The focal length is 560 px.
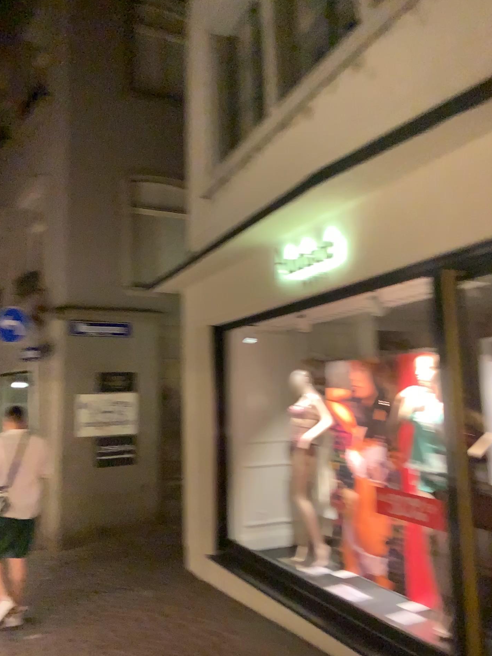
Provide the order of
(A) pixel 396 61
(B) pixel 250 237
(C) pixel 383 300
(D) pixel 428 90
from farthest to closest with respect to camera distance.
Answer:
(B) pixel 250 237
(C) pixel 383 300
(A) pixel 396 61
(D) pixel 428 90

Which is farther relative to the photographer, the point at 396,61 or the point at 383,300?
the point at 383,300

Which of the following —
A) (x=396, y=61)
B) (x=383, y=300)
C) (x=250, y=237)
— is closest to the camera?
(x=396, y=61)

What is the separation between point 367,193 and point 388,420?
1.77 metres

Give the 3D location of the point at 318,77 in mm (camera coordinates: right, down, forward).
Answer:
(493, -1710, 3787)

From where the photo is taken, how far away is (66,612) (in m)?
4.78

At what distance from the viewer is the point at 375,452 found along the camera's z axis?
439cm

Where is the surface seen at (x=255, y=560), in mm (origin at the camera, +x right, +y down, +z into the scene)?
(78, 1962, 4755)

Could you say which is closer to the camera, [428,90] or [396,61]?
[428,90]

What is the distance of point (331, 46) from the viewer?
4.11m

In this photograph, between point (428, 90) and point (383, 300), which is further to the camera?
point (383, 300)

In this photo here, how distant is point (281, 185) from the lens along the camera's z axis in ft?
13.7

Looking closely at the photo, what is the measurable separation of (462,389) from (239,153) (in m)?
3.01

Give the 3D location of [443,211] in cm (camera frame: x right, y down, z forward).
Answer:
(98, -58, 276)

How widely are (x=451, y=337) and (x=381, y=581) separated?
2467 mm

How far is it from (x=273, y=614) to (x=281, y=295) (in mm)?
2374

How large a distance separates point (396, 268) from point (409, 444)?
1198 millimetres

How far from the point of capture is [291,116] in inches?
161

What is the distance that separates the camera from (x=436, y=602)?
343 cm

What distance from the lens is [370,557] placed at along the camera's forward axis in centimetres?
444

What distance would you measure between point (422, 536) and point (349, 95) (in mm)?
2959

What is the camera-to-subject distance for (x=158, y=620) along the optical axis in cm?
445

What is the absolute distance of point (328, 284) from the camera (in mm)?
3736
